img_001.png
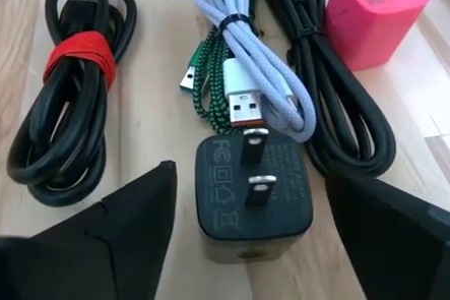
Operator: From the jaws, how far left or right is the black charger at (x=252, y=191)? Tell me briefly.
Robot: Looks like 0.3 cm to the left.
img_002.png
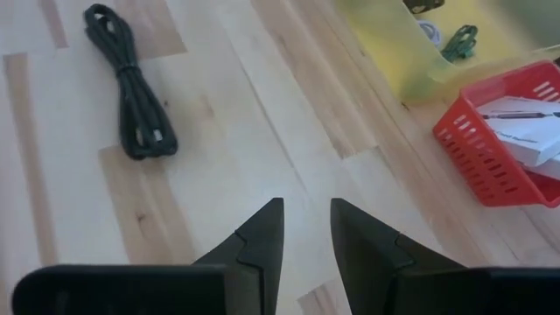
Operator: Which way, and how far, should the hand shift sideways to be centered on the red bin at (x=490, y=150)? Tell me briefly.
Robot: Should be 16.5 cm to the right.
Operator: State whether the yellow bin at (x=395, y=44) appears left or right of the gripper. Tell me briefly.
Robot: right
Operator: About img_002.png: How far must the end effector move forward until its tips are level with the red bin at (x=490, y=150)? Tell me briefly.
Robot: Roughly 12.8 cm ahead of the tips.
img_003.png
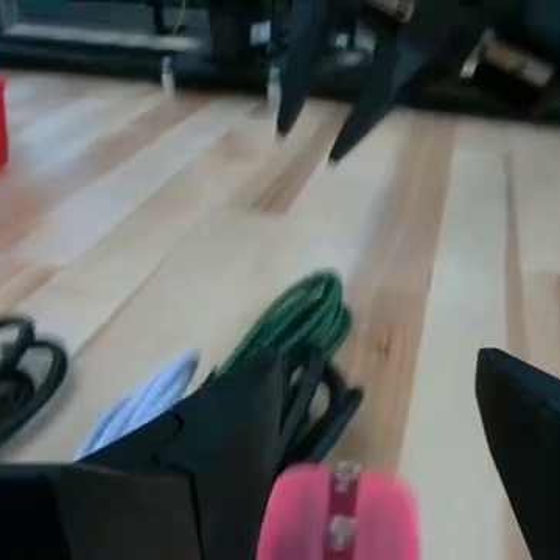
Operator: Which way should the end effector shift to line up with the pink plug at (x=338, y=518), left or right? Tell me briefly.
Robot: The pink plug at (x=338, y=518)? left.
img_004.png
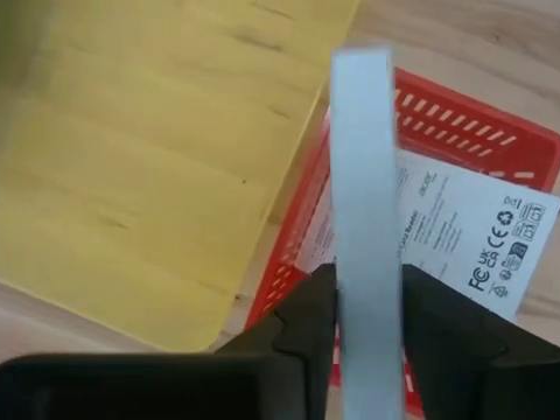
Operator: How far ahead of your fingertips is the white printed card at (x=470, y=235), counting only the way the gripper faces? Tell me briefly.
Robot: About 6.8 cm along the axis.
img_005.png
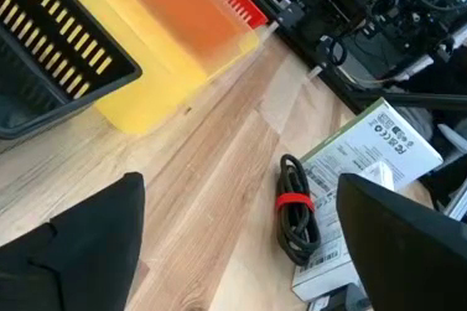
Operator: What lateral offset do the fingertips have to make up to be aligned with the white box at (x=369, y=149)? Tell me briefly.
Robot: Approximately 14.2 cm to the right.
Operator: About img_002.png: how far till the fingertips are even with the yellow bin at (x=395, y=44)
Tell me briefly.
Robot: About 20.7 cm, forward only.
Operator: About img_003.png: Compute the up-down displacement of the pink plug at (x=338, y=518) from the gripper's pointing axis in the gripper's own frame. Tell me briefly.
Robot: Around 2.9 cm down, I think.
